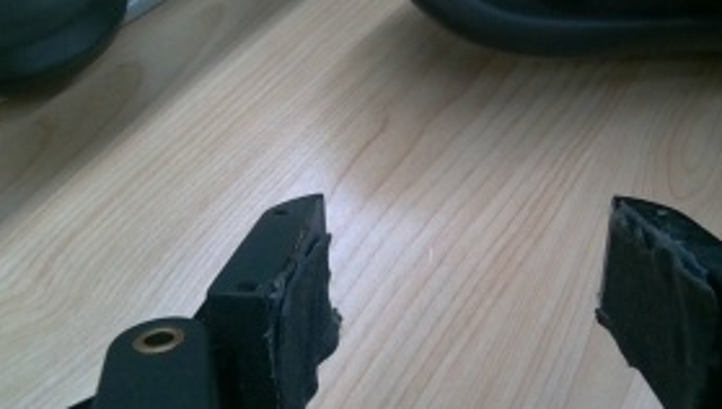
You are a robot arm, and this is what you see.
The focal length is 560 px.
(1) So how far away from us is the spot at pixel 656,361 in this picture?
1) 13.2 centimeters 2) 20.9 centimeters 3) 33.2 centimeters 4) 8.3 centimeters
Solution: 4
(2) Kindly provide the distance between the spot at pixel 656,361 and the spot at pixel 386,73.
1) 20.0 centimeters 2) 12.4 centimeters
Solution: 1
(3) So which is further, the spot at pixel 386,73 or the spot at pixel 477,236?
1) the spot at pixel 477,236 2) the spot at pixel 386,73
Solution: 2
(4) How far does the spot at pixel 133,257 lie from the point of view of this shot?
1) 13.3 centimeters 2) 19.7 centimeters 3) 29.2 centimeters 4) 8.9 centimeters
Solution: 2
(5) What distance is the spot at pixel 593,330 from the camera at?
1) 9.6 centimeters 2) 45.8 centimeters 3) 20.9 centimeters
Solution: 3
